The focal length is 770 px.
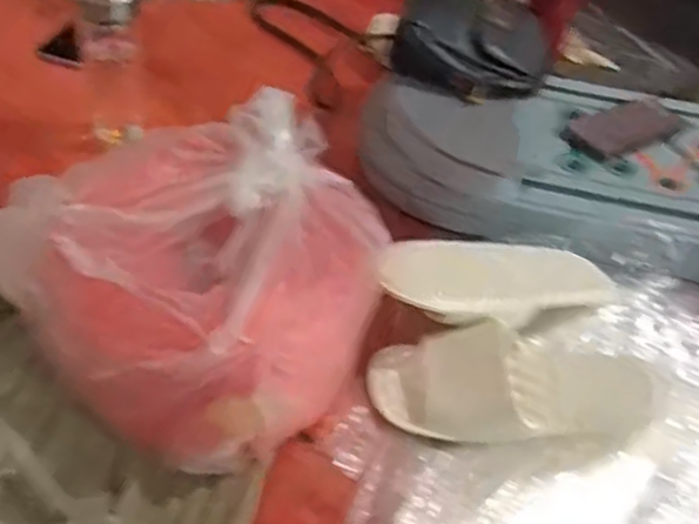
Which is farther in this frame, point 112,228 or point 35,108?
point 35,108

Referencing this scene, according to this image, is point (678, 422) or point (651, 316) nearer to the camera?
point (678, 422)

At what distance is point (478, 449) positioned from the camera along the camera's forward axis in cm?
64.9

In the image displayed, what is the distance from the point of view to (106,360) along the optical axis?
574 millimetres

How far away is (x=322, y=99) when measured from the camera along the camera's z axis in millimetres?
934

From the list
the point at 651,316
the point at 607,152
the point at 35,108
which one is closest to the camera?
the point at 651,316

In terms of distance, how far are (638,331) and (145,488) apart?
455 mm

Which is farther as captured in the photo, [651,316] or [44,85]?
[44,85]

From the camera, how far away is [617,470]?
62.1 cm

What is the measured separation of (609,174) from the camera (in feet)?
2.769

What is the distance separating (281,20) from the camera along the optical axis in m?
1.173

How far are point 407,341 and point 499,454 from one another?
5.83 inches

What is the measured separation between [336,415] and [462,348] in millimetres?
123

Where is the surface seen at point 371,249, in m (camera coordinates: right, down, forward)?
(0.019, -0.010, 0.658)

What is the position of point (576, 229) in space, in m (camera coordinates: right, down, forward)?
(0.232, -0.033, 0.797)

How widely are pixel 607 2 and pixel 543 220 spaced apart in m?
2.163

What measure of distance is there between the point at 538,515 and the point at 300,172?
0.341 m

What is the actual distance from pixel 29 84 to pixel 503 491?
821 mm

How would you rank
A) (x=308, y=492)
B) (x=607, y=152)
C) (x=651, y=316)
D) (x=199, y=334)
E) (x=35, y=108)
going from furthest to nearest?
(x=35, y=108) > (x=607, y=152) > (x=651, y=316) > (x=308, y=492) > (x=199, y=334)

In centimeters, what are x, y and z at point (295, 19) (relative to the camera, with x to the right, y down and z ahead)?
(-8.2, -37.0, 117.8)

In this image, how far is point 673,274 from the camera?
781 millimetres

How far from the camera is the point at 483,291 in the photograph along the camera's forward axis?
2.280ft

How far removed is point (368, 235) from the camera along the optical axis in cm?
66.7
